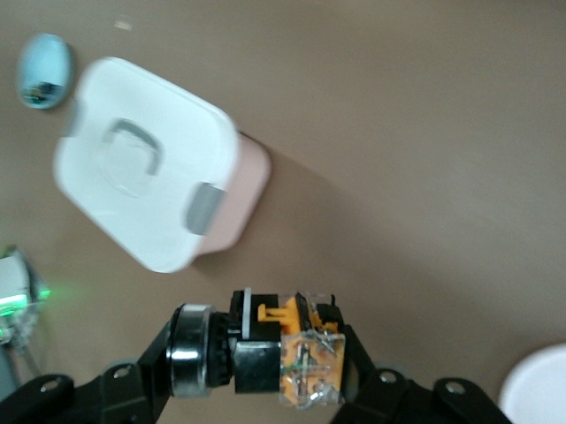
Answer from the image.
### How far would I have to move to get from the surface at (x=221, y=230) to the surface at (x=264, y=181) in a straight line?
~11.1 cm.

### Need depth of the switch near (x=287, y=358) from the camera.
~12.2 cm.

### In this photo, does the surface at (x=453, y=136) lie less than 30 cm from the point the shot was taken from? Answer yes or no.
No.

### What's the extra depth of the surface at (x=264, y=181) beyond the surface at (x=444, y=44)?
~10.7 cm.

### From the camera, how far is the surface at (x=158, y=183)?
~45.8 cm.

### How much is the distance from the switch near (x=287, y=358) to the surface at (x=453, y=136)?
~42.1 cm.

